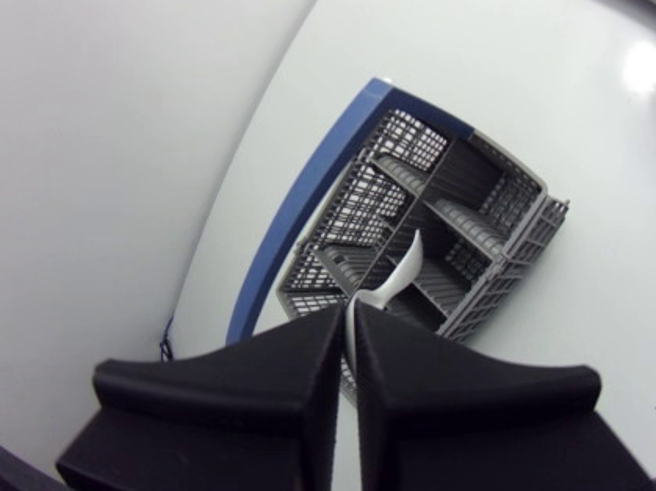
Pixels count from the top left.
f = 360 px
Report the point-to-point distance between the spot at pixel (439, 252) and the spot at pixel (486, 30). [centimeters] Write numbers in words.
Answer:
twenty-six centimetres
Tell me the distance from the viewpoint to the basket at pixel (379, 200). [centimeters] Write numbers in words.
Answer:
thirty-four centimetres
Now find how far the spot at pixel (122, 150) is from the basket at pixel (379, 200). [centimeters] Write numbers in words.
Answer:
forty-eight centimetres
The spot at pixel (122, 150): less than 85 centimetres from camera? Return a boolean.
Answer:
true
